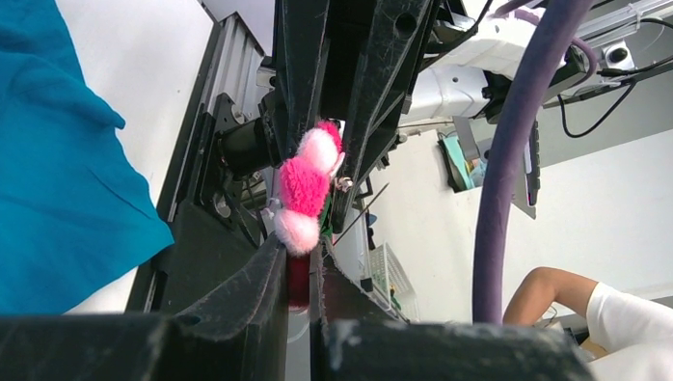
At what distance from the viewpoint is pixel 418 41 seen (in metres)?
0.180

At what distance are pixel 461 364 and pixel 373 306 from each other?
0.177 ft

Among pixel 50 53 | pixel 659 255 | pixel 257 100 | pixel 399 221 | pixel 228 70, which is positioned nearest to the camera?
pixel 50 53

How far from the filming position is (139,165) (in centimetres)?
38.8

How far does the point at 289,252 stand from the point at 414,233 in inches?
101.57

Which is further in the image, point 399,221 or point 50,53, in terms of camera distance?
point 399,221

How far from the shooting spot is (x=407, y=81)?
194 mm

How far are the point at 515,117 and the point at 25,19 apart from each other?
370mm

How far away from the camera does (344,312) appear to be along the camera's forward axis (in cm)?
7.9

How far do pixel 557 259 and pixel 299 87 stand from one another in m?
2.459

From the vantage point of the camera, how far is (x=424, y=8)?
6.12 inches

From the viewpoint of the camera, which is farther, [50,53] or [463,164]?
[463,164]

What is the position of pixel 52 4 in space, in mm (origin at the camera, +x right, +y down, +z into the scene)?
(-238, -156, 335)

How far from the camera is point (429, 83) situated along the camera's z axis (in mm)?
482

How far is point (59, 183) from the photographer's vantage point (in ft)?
0.979

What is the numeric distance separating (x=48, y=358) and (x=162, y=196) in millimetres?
406

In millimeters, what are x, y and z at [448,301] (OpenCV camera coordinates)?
(637, 631, 2401)

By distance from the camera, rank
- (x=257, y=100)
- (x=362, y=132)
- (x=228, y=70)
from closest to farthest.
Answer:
(x=362, y=132), (x=228, y=70), (x=257, y=100)

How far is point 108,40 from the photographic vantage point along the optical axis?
0.401 metres

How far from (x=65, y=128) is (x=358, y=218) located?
2.401 feet

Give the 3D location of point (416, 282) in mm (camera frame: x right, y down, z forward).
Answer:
(469, 543, 2495)

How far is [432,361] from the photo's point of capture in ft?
0.104

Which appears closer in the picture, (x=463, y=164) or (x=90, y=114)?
(x=90, y=114)
